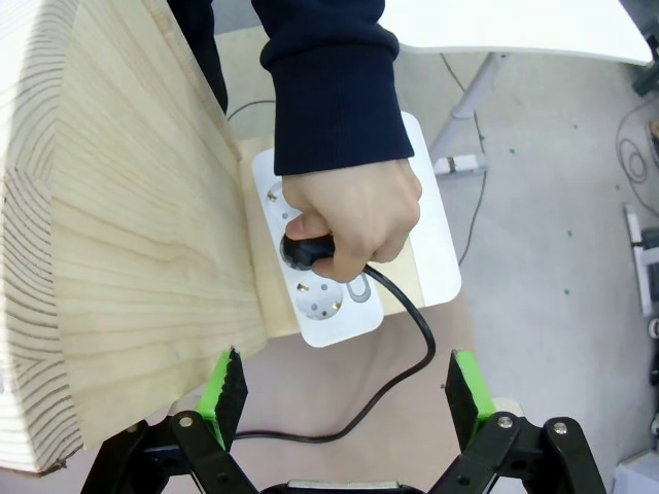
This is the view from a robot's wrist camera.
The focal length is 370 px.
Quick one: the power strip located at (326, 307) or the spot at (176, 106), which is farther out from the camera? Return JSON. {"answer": "power strip located at (326, 307)"}
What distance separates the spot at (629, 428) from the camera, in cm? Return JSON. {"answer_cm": 121.3}
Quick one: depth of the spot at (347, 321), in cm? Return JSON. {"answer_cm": 29.4}
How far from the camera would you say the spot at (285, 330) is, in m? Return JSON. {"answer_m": 0.299}
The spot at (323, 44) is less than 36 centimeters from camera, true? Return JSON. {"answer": true}
